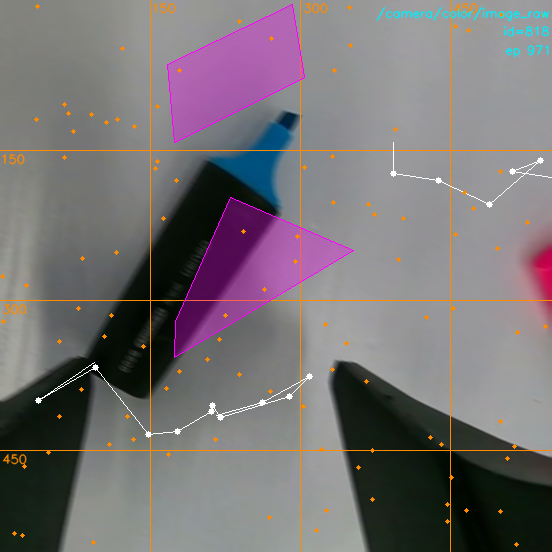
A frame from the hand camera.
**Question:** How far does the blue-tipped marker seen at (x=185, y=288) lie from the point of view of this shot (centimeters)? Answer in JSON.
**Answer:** {"value_cm": 14.7}

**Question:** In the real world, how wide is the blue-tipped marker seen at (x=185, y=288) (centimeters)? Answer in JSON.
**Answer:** {"value_cm": 2.6}

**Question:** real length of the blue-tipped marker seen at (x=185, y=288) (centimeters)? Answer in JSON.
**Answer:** {"value_cm": 9.9}

